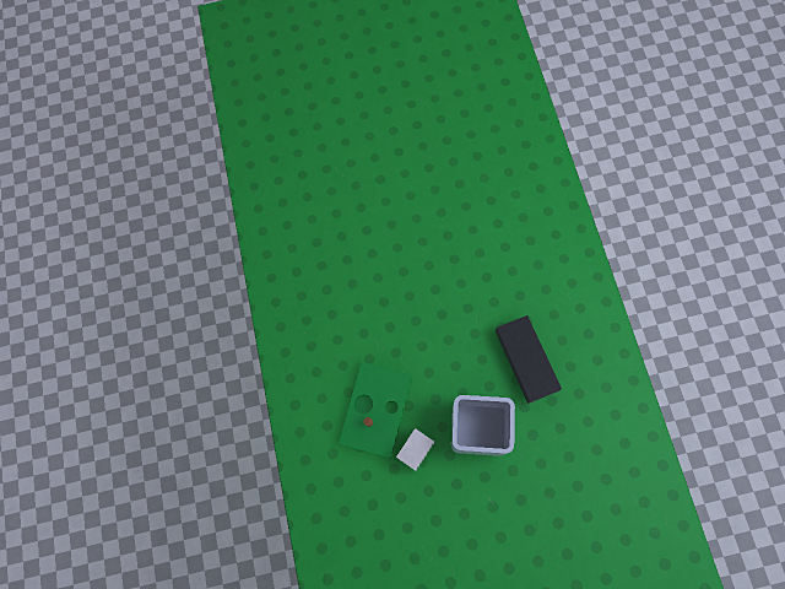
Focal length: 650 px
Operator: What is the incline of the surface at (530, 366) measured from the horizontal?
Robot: 0 degrees
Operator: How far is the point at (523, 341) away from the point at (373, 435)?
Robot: 283 mm
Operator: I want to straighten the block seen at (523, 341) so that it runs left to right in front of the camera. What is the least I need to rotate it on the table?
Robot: 69 degrees
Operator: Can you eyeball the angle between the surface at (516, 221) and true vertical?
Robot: 90 degrees
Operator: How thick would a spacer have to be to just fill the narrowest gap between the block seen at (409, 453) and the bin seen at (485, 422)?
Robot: 27 mm
